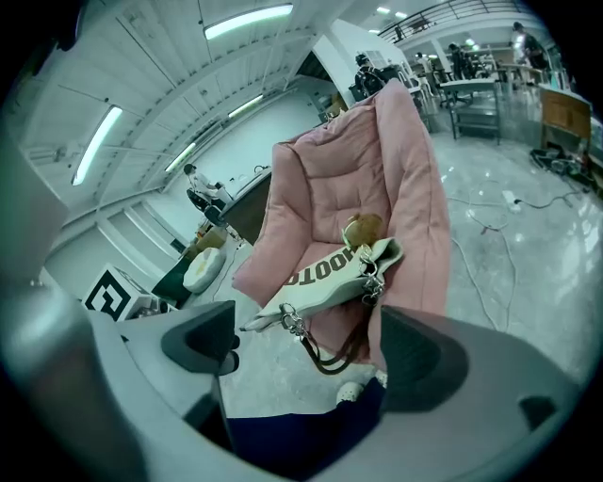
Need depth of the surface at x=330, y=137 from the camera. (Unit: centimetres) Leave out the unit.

46.5

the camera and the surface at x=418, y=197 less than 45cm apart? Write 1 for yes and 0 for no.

1

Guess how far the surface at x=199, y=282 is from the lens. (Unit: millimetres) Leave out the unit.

1972

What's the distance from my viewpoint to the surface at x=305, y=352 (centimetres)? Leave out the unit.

68.0

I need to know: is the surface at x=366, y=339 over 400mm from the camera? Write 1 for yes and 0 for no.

0

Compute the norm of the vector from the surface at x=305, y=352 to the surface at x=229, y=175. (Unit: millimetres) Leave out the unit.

5165

